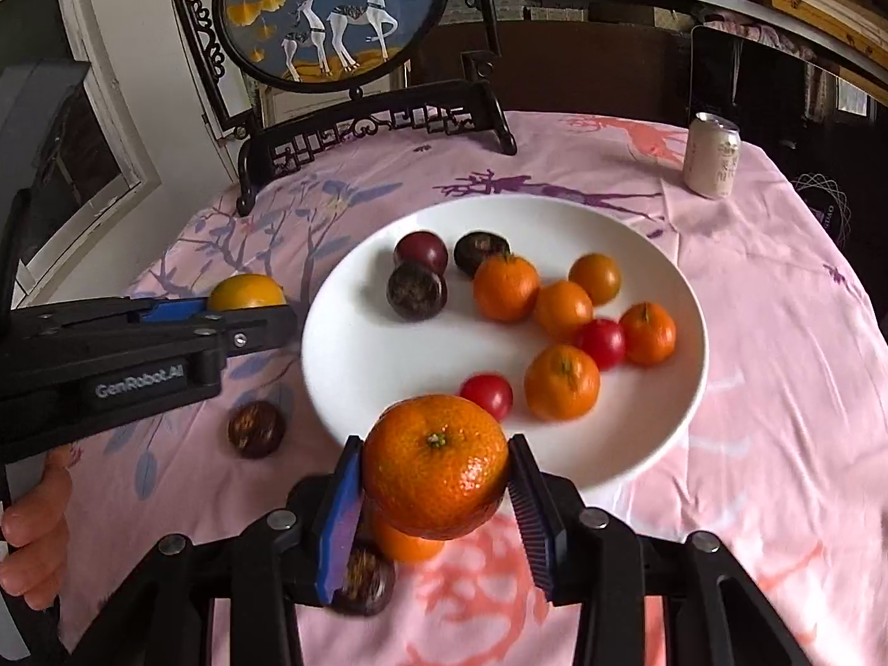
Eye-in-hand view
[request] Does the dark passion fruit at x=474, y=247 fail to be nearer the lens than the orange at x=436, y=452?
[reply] yes
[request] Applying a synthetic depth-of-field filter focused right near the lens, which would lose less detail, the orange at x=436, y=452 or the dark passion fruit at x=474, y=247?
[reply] the orange
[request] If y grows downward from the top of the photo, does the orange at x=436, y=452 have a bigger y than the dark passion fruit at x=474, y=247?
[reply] yes
